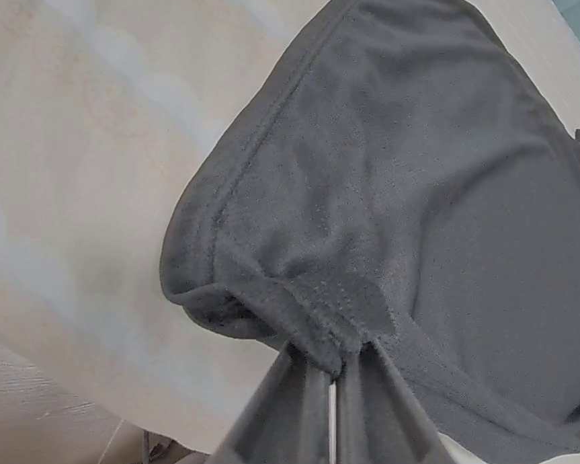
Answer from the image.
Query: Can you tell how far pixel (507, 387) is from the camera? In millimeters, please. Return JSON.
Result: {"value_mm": 194}
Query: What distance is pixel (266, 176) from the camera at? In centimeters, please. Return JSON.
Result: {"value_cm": 13.8}
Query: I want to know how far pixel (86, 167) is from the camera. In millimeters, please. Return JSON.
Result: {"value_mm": 106}
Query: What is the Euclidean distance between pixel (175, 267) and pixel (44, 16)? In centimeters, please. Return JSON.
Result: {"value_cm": 10.5}
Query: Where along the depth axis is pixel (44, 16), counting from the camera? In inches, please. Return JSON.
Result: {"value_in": 4.0}
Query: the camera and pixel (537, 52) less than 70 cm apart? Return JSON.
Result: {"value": true}
